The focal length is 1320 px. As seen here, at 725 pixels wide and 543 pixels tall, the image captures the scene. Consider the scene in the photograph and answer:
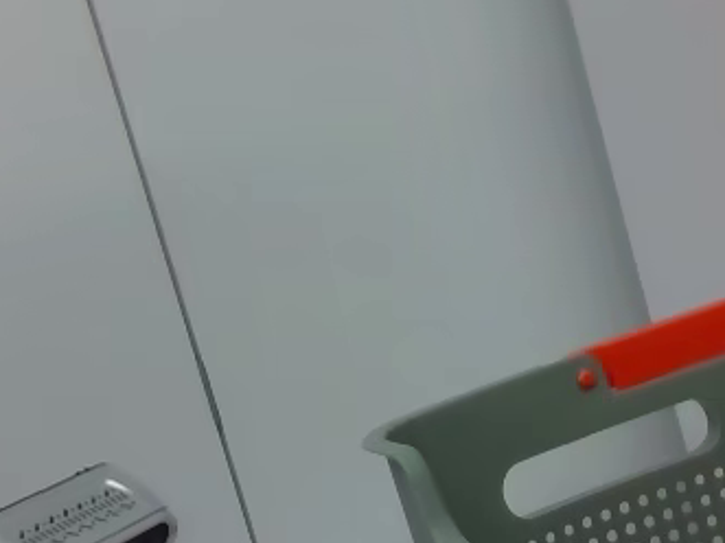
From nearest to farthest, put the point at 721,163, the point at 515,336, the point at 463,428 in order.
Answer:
1. the point at 463,428
2. the point at 721,163
3. the point at 515,336

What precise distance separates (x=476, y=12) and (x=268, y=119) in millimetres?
176

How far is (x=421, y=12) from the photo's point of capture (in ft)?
3.187

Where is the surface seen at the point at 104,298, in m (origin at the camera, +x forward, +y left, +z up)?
(0.895, 0.176, -0.018)

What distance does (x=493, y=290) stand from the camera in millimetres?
993

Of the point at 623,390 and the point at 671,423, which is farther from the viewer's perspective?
the point at 671,423

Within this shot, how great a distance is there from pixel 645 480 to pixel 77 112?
45.9 centimetres

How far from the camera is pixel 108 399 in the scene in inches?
35.27

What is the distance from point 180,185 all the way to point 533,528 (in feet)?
1.321

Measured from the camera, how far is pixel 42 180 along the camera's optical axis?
0.881 metres

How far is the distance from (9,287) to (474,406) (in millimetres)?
398

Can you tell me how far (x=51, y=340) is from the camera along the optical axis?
882 millimetres

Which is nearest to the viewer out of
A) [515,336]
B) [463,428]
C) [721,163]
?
[463,428]

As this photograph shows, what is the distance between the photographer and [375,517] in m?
0.963

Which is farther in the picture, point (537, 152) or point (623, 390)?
point (537, 152)

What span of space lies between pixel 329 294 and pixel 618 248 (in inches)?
9.08

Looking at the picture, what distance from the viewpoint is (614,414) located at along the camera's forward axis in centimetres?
63.1

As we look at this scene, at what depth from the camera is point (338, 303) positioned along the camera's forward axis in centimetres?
95.3

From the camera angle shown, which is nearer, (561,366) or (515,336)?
(561,366)

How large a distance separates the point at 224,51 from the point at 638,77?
278mm

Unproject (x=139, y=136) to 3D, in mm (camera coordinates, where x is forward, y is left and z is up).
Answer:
(904, 153, 92)

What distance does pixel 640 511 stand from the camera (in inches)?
25.06

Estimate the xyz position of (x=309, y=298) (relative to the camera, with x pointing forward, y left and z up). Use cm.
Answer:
(94.6, 3.7, -1.9)
